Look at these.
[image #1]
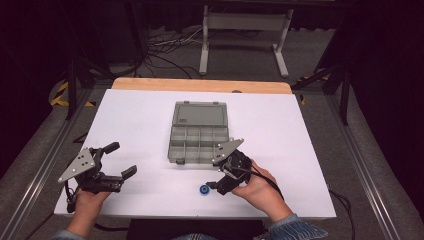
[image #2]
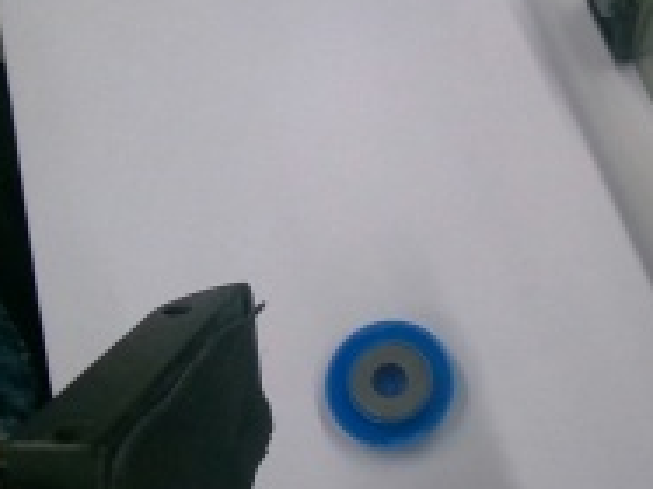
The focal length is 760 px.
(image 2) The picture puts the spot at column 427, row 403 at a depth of 0.168 meters.
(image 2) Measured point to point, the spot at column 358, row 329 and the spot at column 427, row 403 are 0.024 meters apart.
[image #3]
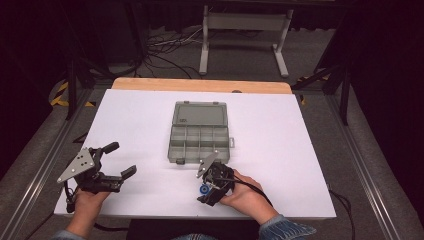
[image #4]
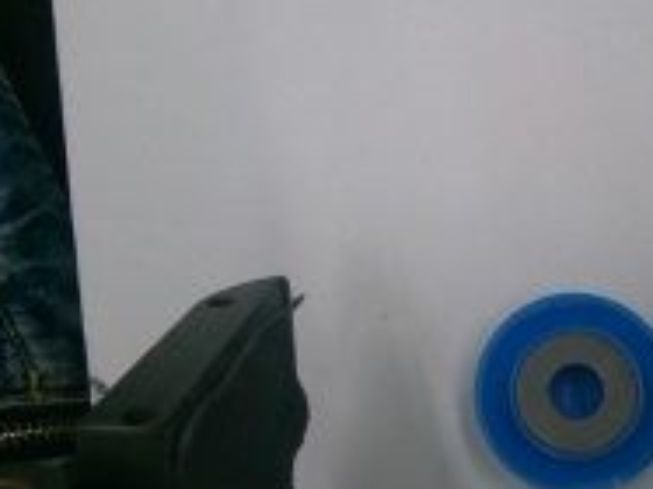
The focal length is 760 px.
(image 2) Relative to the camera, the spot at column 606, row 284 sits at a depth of 0.179 meters.
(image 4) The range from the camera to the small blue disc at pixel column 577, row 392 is 0.107 meters.
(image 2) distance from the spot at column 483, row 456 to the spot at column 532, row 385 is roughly 0.020 meters
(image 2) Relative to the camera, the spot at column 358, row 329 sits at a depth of 0.178 meters.
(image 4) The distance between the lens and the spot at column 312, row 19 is 0.138 meters.
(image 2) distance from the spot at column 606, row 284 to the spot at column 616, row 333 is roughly 0.013 meters
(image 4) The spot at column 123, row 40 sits 0.146 meters from the camera.
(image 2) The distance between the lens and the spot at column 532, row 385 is 0.172 meters.
